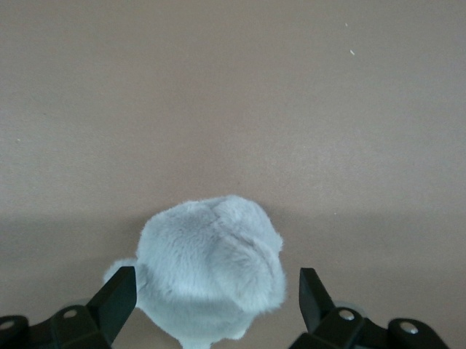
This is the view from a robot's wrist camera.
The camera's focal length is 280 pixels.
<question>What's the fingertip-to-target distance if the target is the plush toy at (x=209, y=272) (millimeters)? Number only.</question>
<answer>34</answer>
